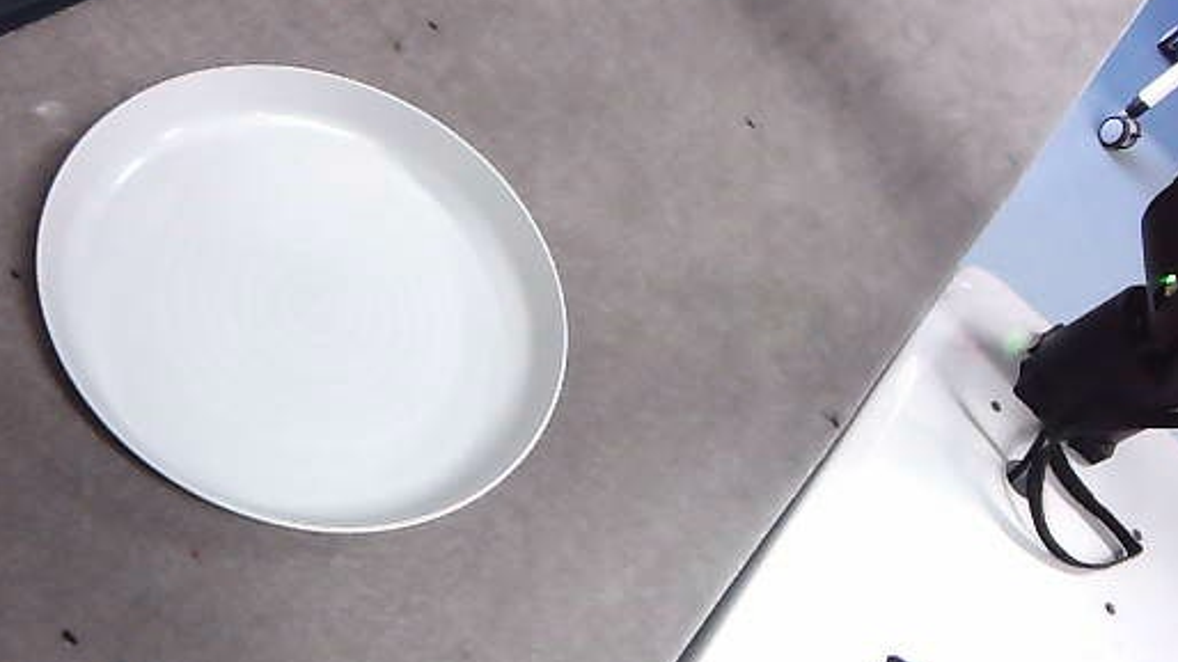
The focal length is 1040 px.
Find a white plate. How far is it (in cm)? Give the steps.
Pixel: (301, 294)
Edge pixels: (44, 203), (557, 395)
Size in the image = sqrt((557 - 44)^2 + (395 - 203)^2) = 548 px
True size: about 19.0 cm
Distance from the camera = focal length * true size / size in the image = 1040 * 19.0 / 548 = 36.1 cm
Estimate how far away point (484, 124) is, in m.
0.46
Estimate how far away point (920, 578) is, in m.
0.45
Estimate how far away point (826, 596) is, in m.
0.42
